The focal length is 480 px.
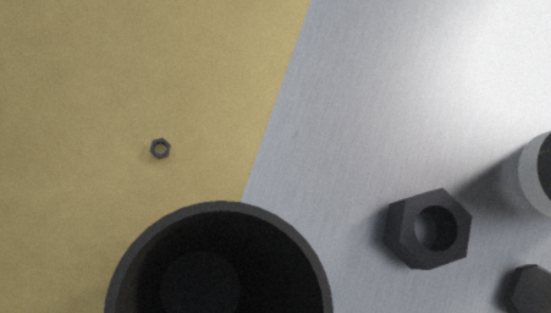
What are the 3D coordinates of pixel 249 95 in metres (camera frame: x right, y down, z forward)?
(-0.014, -0.032, 0.267)

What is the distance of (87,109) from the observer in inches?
9.71

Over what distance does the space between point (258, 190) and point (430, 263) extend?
97 millimetres

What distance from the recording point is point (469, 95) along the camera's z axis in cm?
29.6

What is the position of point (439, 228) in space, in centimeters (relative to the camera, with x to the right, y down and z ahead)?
(9.2, 4.1, 27.1)

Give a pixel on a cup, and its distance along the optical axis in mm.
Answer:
(211, 306), 234 mm

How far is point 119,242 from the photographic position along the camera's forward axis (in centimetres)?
23.6

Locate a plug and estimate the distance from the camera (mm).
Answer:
(541,300), 267 mm

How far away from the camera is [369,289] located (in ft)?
0.846

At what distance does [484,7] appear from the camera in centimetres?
31.1

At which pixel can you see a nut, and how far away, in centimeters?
(160,142), 24.8 centimeters

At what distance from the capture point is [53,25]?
25.2cm

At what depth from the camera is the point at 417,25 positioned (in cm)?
29.9

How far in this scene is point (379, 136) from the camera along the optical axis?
0.278 m
